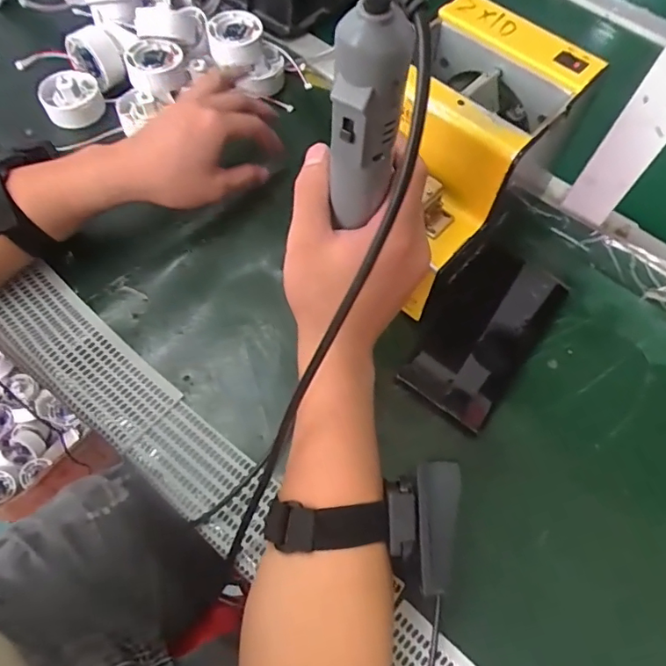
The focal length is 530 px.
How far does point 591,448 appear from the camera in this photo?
0.391 meters

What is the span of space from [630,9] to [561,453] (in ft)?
2.090

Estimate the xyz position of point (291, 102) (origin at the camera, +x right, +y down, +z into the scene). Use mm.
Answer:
(-44, -242, 558)

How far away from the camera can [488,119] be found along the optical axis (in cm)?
34.2

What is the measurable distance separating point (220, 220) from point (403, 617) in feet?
1.161

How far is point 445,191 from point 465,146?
0.037 metres

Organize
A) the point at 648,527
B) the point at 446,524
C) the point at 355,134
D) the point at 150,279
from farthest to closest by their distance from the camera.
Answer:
the point at 150,279, the point at 648,527, the point at 446,524, the point at 355,134

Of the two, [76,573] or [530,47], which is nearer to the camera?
[530,47]

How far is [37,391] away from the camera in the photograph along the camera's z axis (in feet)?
3.214

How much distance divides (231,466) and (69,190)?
0.241 meters

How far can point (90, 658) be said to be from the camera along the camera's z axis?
0.417 metres

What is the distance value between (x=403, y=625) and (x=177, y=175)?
350 mm

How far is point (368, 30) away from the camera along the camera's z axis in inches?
8.34

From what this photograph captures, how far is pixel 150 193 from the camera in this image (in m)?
0.406

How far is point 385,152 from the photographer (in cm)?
26.3

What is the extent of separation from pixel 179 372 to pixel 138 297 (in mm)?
74

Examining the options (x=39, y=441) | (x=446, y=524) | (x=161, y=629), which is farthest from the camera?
(x=39, y=441)

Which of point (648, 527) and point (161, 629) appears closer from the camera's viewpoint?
point (648, 527)

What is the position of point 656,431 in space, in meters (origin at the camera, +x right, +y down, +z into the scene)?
(0.247, 0.075, 0.405)

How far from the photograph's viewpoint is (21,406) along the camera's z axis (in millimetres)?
941

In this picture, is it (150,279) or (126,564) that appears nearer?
(150,279)

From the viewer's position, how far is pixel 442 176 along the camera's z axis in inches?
14.85

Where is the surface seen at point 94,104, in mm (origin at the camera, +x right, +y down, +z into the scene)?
(-235, -225, 524)
